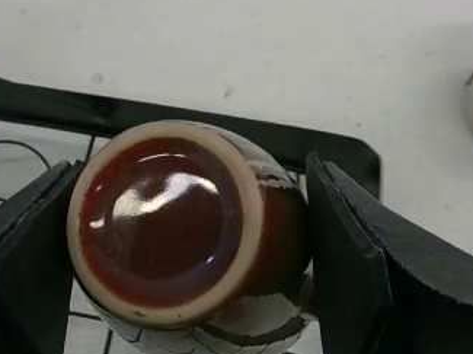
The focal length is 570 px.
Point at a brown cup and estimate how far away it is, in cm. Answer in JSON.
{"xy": [188, 223], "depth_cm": 11.4}
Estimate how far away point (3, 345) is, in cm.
9.9
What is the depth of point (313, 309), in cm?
13.6
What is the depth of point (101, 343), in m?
0.292
